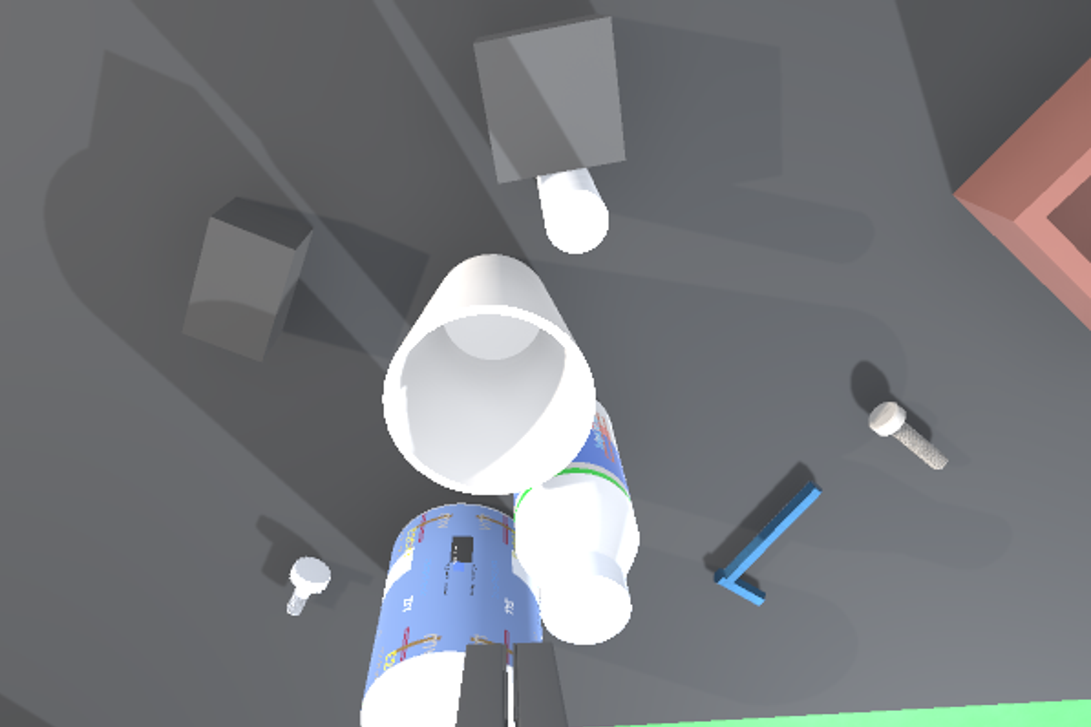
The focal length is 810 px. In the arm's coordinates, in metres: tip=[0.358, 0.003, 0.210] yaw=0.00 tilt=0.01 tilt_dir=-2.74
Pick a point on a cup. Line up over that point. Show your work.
Cup: pixel (490, 382)
Going straight down, the gripper lands at: (506, 309)
Offset right in the image: about -0.007 m
Offset up in the image: about -0.026 m
Image right, in the arm's axes = (cos(yaw), sin(yaw)) = (cos(0.00), sin(0.00)) = (1.000, 0.000)
Image up, in the arm's axes = (-sin(yaw), cos(yaw)) = (0.000, 1.000)
Move = offset right * image right + offset up * image up = -0.007 * (1.000, 0.000) + (-0.026) * (0.000, 1.000) = (-0.007, -0.026) m
New position = tip + move = (0.358, 0.003) + (-0.007, -0.026) = (0.351, -0.023) m
Distance to move = sqrt((-0.007)^2 + (-0.026)^2) = 0.027 m
Already lined up (within 0.02 m)? 0.027 >= 0.02, so no
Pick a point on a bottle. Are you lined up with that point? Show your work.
Bottle: pixel (580, 539)
Going straight down, the gripper lands at: (506, 309)
Offset right in the image: about 0.024 m
Offset up in the image: about -0.048 m
Image right, in the arm's axes = (cos(yaw), sin(yaw)) = (cos(0.00), sin(0.00)) = (1.000, 0.000)
Image up, in the arm's axes = (-sin(yaw), cos(yaw)) = (0.000, 1.000)
Move = offset right * image right + offset up * image up = 0.024 * (1.000, 0.000) + (-0.048) * (0.000, 1.000) = (0.024, -0.048) m
New position = tip + move = (0.358, 0.003) + (0.024, -0.048) = (0.382, -0.045) m
Distance to move = sqrt(0.024^2 + (-0.048)^2) = 0.054 m
Lined up (within 0.02 m)? 0.054 >= 0.02, so no
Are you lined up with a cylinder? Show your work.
Cylinder: pixel (572, 210)
Going straight down, the gripper lands at: (506, 309)
Offset right in the image: about 0.022 m
Offset up in the image: about 0.057 m
Image right, in the arm's axes = (cos(yaw), sin(yaw)) = (cos(0.00), sin(0.00)) = (1.000, 0.000)
Image up, in the arm's axes = (-sin(yaw), cos(yaw)) = (0.000, 1.000)
Move = offset right * image right + offset up * image up = 0.022 * (1.000, 0.000) + 0.057 * (0.000, 1.000) = (0.022, 0.057) m
New position = tip + move = (0.358, 0.003) + (0.022, 0.057) = (0.380, 0.060) m
Distance to move = sqrt(0.022^2 + 0.057^2) = 0.061 m
Lined up (within 0.02 m)? 0.061 >= 0.02, so no
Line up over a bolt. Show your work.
Bolt: pixel (307, 581)
Going straight down, the gripper lands at: (506, 309)
Offset right in the image: about -0.100 m
Offset up in the image: about -0.133 m
Image right, in the arm's axes = (cos(yaw), sin(yaw)) = (cos(0.00), sin(0.00)) = (1.000, 0.000)
Image up, in the arm's axes = (-sin(yaw), cos(yaw)) = (0.000, 1.000)
Move = offset right * image right + offset up * image up = -0.100 * (1.000, 0.000) + (-0.133) * (0.000, 1.000) = (-0.100, -0.133) m
New position = tip + move = (0.358, 0.003) + (-0.100, -0.133) = (0.258, -0.130) m
Distance to move = sqrt((-0.100)^2 + (-0.133)^2) = 0.166 m
Already lined up (within 0.02 m)? 0.166 >= 0.02, so no
